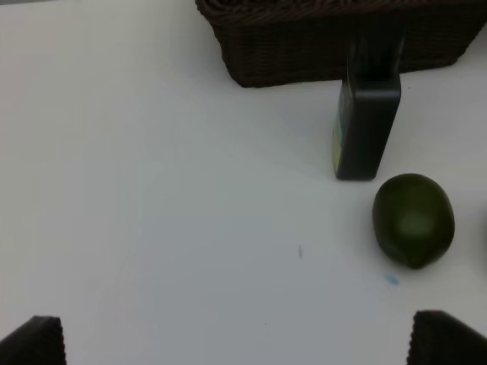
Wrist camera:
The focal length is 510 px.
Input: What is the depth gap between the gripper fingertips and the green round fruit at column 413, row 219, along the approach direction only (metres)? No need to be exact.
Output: 0.23 metres.
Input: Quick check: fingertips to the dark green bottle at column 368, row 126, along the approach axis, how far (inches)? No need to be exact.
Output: 11 inches.
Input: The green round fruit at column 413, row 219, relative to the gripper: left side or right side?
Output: Right.
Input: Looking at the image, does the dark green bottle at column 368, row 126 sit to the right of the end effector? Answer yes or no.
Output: Yes.
